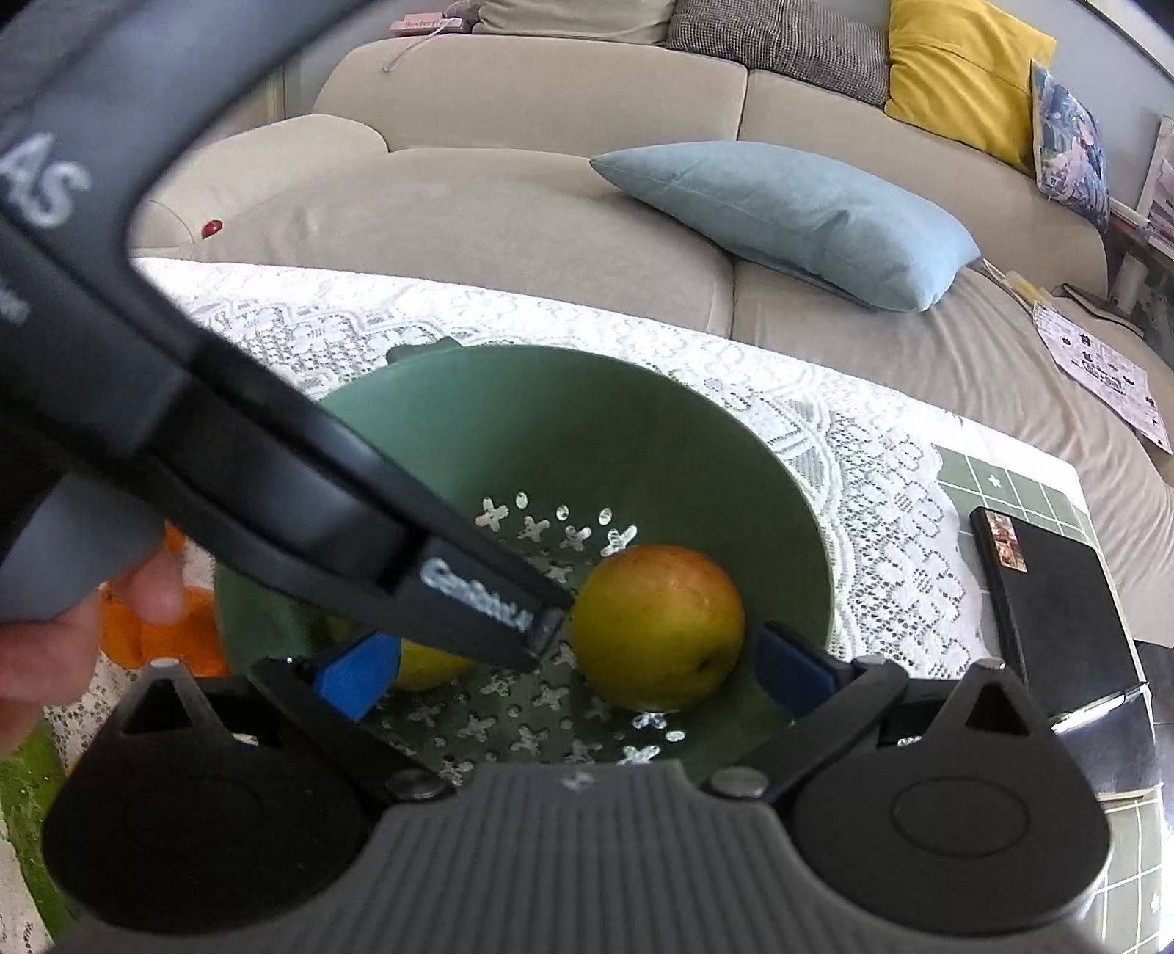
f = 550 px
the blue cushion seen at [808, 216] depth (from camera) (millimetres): 491
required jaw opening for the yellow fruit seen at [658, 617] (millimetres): 61
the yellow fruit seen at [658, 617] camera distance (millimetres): 172
